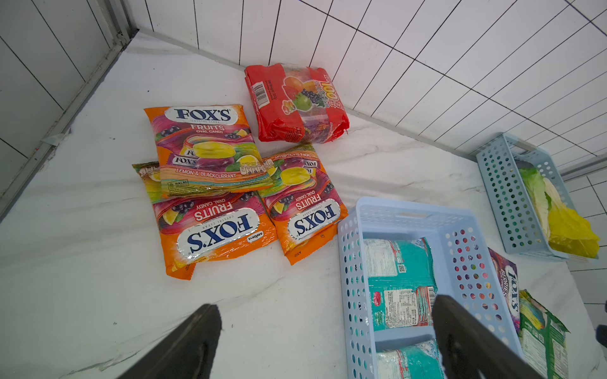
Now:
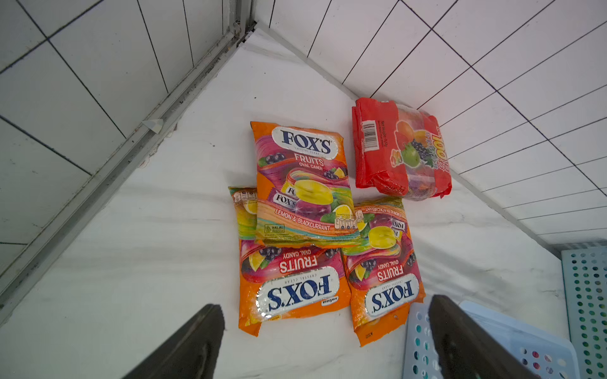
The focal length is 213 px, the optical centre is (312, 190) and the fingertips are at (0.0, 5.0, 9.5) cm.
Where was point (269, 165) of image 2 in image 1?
[164, 137]
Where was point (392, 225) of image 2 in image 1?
[304, 164]
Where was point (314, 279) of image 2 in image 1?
[232, 220]
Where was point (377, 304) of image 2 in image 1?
[300, 228]
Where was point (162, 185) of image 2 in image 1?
[67, 182]
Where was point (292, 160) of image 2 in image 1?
[189, 129]
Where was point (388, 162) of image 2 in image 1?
[280, 111]
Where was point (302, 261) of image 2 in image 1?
[216, 208]
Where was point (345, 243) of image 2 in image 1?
[256, 185]
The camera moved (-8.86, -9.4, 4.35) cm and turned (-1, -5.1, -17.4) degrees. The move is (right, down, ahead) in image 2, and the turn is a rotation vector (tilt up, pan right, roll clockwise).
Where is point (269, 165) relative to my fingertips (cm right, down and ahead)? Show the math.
Match in image 1: (164, 137)
Lens distortion: small
With the camera's turn undone = (164, 137) rotated by (1, 5.1, 17.4) degrees = (211, 99)
Shift in y = 99 - 165 = -66 px
Pixels from centre = 99 - 190 = -91 px
Depth = (focal length * move down - pixels from centre * move ahead) / shift = (213 * (-9.4) - (-91) * 4.35) / (-66) = (-2002.2 - (-395.85)) / (-66) = -1606.35 / (-66) = 24.3 cm
Right of the camera ≈ -4.9 cm
Down from the camera ≈ -2.6 cm
From the fingertips = (right, down, depth) - fingertips = (-4.9, -2.6, 24.3) - (0.0, 5.0, 9.5) = (-4.9, -7.6, 14.8) cm
Is that point where the fingertips would close? no
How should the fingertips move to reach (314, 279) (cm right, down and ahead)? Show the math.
Match in image 1: (232, 220)
Lens distortion: small
With the camera's turn undone = (232, 220) rotated by (1, 5.1, 17.4) degrees = (248, 194)
Shift in y = 194 - 279 = -85 px
Pixels from centre = 194 - 190 = 4 px
Depth = (focal length * move down - pixels from centre * move ahead) / shift = (213 * (-9.4) - 4 * 4.35) / (-85) = (-2002.2 - 17.4) / (-85) = -2019.6 / (-85) = 23.8 cm
Right of the camera ≈ 0.2 cm
Down from the camera ≈ 9.4 cm
From the fingertips = (right, down, depth) - fingertips = (0.2, 9.4, 23.8) - (0.0, 5.0, 9.5) = (0.2, 4.4, 14.3) cm
Is that point where the fingertips would close? no
